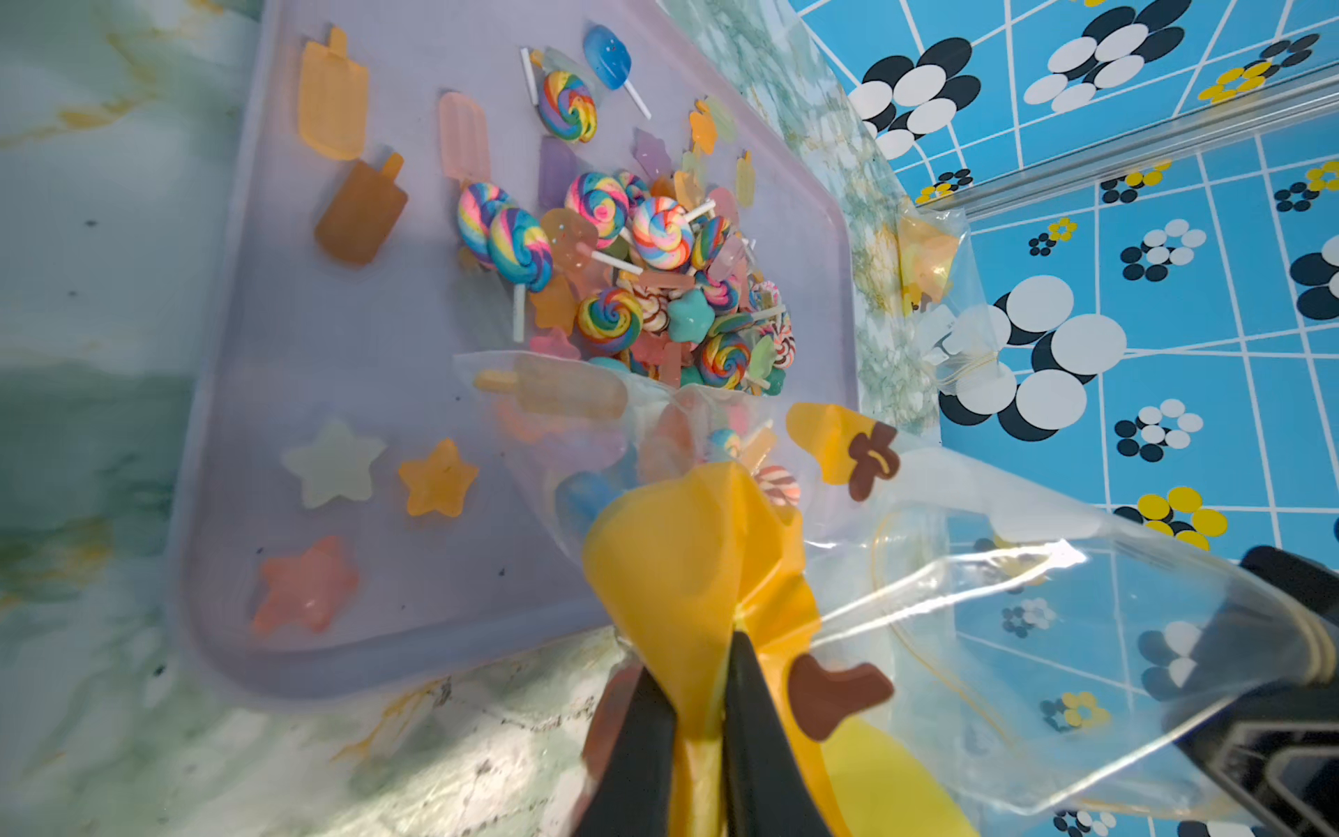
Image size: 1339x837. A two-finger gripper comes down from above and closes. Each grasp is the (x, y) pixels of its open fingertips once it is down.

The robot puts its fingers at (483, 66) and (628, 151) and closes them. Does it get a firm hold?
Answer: Yes

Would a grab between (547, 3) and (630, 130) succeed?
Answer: No

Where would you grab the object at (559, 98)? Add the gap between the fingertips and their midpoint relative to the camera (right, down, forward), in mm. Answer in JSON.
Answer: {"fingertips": [[510, 89], [610, 133]], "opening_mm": 51, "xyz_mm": [-53, -111, 198]}

